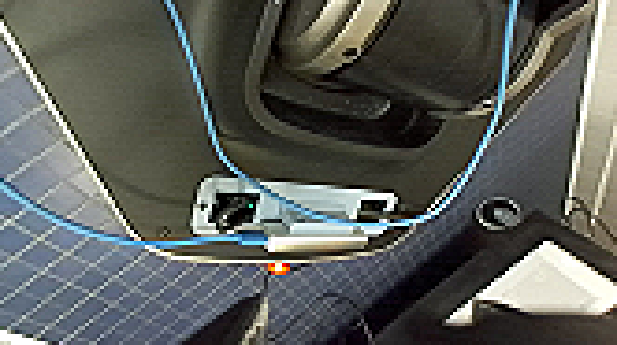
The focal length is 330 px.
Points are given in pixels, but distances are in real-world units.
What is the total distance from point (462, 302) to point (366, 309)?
0.33 meters

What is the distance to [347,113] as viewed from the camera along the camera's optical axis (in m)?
0.34

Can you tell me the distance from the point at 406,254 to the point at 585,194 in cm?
90.1

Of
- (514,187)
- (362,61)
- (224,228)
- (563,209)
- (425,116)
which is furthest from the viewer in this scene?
(563,209)

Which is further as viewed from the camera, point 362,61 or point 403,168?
point 403,168

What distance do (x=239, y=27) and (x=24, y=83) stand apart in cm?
39.1

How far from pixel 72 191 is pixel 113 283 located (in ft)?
0.71

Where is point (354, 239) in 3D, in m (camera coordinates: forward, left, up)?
(0.316, -0.044, -0.064)

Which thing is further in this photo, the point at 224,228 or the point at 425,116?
the point at 425,116

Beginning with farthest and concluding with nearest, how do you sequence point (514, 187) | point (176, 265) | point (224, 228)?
point (514, 187), point (176, 265), point (224, 228)

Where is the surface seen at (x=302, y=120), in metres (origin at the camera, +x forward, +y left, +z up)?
(0.271, 0.005, 0.042)

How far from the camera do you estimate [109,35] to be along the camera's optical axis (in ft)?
0.62

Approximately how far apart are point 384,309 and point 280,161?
109.2cm

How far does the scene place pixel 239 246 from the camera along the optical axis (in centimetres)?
28.1

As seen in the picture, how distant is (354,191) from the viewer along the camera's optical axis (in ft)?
1.09

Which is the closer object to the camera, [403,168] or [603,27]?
[403,168]

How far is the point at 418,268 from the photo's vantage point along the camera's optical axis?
3.798ft

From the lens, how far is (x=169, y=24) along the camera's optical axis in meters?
0.20

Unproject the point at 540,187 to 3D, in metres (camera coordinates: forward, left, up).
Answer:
(1.293, -0.898, -0.058)

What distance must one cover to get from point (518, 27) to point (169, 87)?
0.744 ft

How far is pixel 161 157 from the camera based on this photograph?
22.9 centimetres

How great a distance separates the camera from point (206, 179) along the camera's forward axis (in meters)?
0.25

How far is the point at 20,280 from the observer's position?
0.54 m
